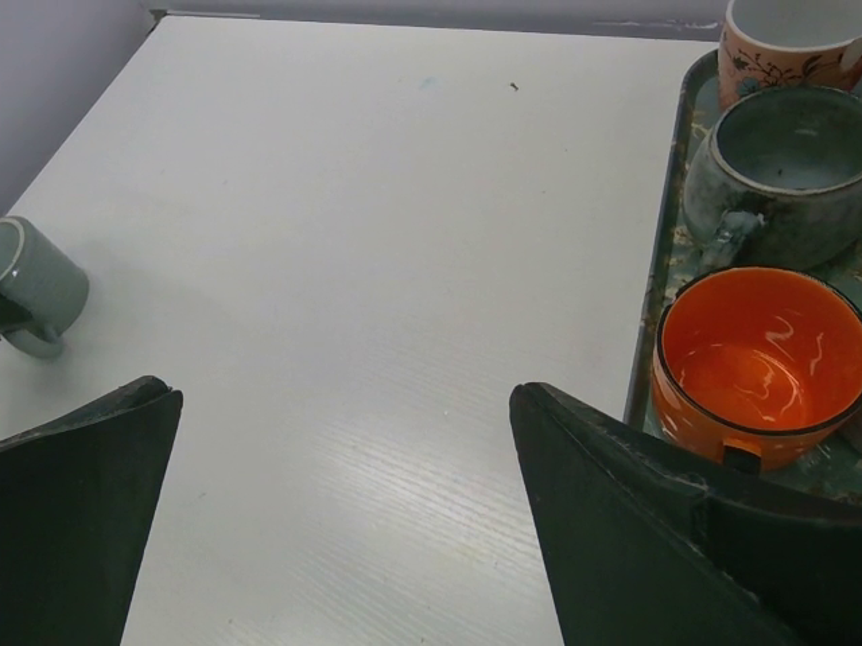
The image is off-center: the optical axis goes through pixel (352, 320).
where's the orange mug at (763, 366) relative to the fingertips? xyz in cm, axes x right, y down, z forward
24.2, 0.9, 18.7
